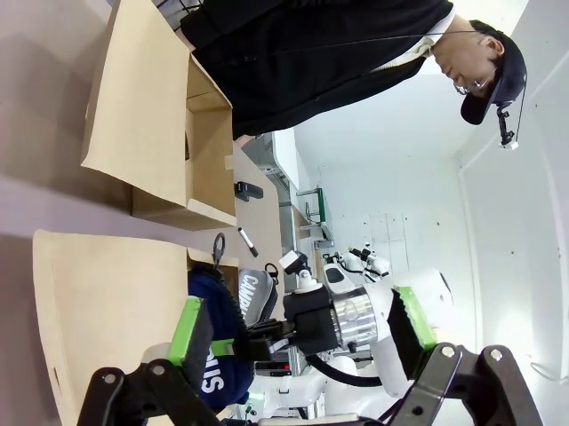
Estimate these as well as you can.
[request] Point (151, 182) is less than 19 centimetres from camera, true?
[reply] Nope
